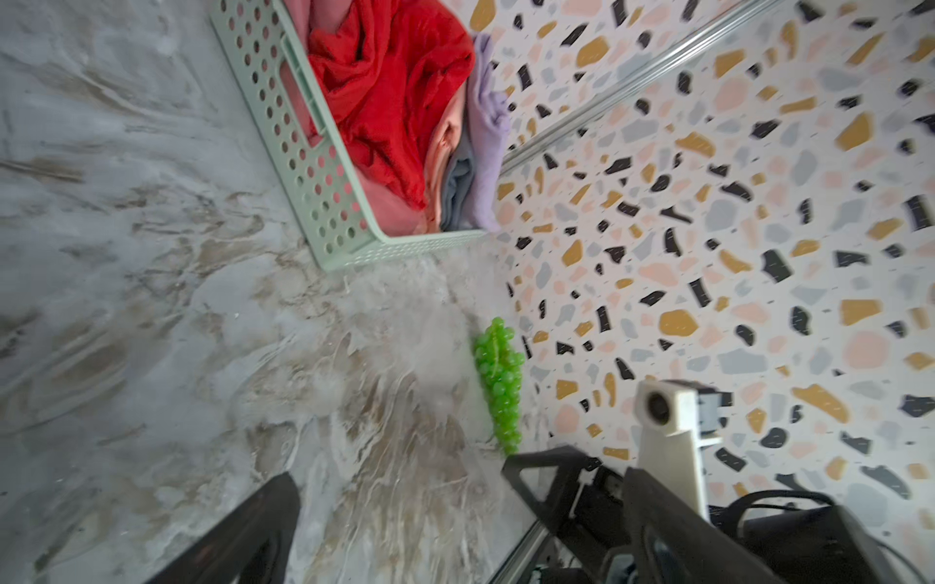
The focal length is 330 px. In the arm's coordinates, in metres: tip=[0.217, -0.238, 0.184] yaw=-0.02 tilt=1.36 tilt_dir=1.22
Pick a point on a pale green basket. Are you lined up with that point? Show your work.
Pale green basket: at (254, 29)
Going straight down, the gripper lands at: (173, 549)
Error right in the picture ≈ -0.122 m (as if seen from straight overhead; perspective puts the point's pixel right of the landing spot)
Error up in the picture ≈ 0.311 m
Picture right, in the arm's axes = (cos(yaw), sin(yaw)) = (cos(-0.02), sin(-0.02)) = (1.000, -0.020)
Picture up, in the arm's axes = (-sin(yaw), cos(yaw)) = (0.020, 1.000)
Move = error right · picture right + error up · picture up = -0.122 · (1.000, -0.020) + 0.311 · (0.020, 1.000) = (-0.116, 0.313) m
New position = tip + move = (0.217, -0.238) + (-0.116, 0.313) = (0.101, 0.075) m
Length of the move = √((-0.116)² + 0.313²) = 0.334 m
Lined up (within 0.02 m)? 0.334 ≥ 0.02, so no
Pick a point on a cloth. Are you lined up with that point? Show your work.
Cloth: at (488, 114)
Going straight down, the gripper lands at: (173, 549)
Error right in the picture ≈ 0.042 m
Error up in the picture ≈ 0.335 m
Picture right, in the arm's axes = (cos(yaw), sin(yaw)) = (cos(-0.02), sin(-0.02)) = (1.000, -0.020)
Picture up, in the arm's axes = (-sin(yaw), cos(yaw)) = (0.020, 1.000)
Move = error right · picture right + error up · picture up = 0.042 · (1.000, -0.020) + 0.335 · (0.020, 1.000) = (0.049, 0.334) m
New position = tip + move = (0.217, -0.238) + (0.049, 0.334) = (0.266, 0.096) m
Length of the move = √(0.049² + 0.334²) = 0.338 m
Lined up (within 0.02 m)? 0.338 ≥ 0.02, so no
